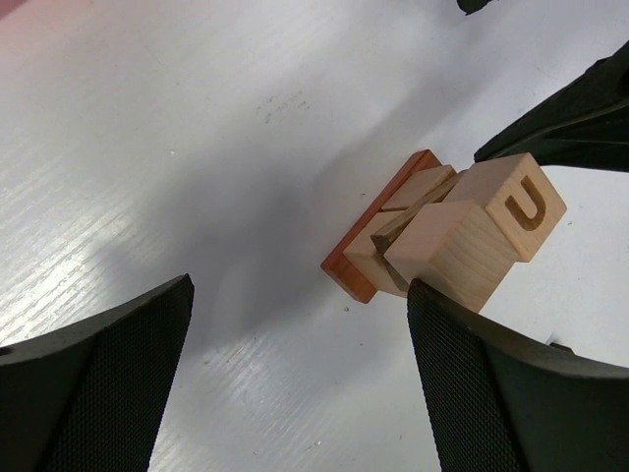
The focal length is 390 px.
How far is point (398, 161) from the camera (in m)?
0.22
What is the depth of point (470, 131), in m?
0.24
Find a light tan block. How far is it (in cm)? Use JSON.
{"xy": [512, 187], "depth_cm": 13.9}
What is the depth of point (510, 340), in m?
0.09
